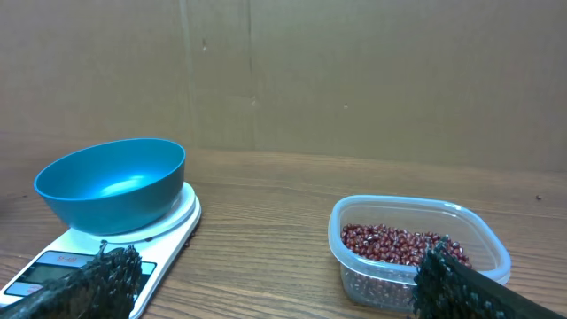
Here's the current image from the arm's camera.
Is the fingertip distance to the scale seen at (173, 225) shorter than 51 centimeters?
=> yes
How big is the sideways gap from the hand to the tub seen at (486, 238), and which way? Give it in centimeters. A rough figure will do.
=> 20 centimeters to the right
Relative to where the hand is now, is the bowl seen at (111, 187) left or right?
=> left
